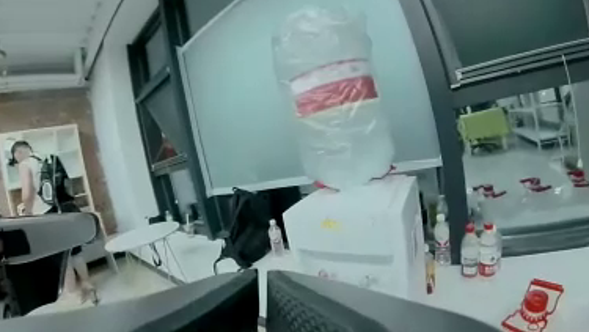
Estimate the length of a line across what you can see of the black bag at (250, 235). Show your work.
Real size ≈ 25.4 cm
Edge pixels: (229, 230), (269, 241)
Size in the image = √((269 − 229)² + (241 − 230)²) = 41 px
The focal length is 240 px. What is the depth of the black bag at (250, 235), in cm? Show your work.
Distance = focal length × real size / size in the image = 240 × 25.4 / 41 = 148.7 cm
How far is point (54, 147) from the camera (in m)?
2.650
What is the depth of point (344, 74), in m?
0.530
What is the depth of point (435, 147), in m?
0.905
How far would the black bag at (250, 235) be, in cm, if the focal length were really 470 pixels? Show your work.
Distance = focal length × real size / size in the image = 470 × 25.4 / 41 = 291.2 cm
